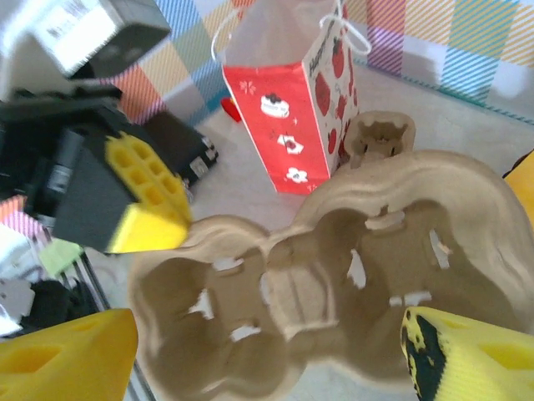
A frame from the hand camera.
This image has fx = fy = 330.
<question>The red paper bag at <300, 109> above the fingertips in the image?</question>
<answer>Yes.</answer>
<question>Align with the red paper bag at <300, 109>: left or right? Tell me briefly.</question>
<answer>I'd say right.</answer>
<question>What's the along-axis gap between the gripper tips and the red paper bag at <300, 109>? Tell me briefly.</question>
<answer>About 0.357 metres.</answer>
